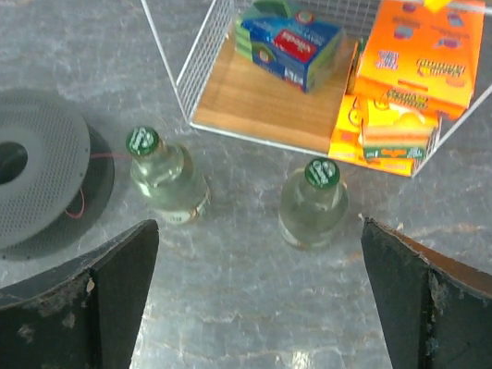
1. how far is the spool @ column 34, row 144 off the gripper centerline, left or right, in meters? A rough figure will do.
With respect to the gripper tips, the lateral displacement of the spool @ column 34, row 144 is 0.26 meters to the left.
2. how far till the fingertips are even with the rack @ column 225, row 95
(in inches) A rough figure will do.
Counting only the direction the gripper points, the rack @ column 225, row 95 is ahead of the jaw tips by 13 inches.
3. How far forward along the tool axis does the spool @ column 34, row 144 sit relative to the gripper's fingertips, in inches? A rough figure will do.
Along the tool axis, the spool @ column 34, row 144 sits beyond the tool tip by 9 inches.
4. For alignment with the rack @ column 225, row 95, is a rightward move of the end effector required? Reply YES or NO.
NO.
